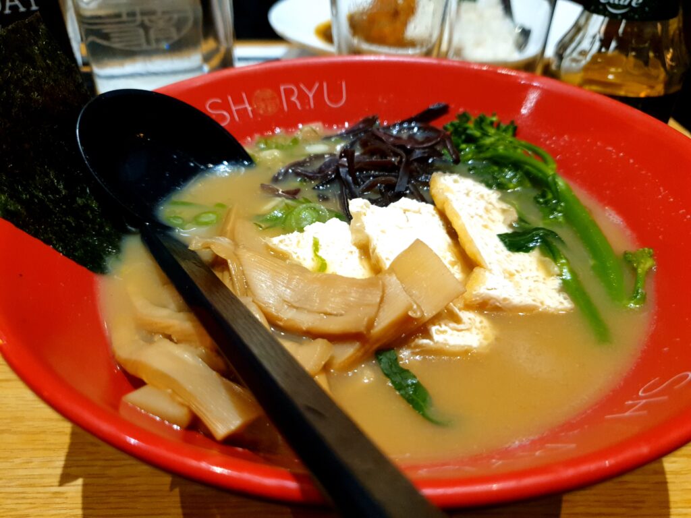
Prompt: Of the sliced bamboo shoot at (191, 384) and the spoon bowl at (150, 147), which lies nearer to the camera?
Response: sliced bamboo shoot

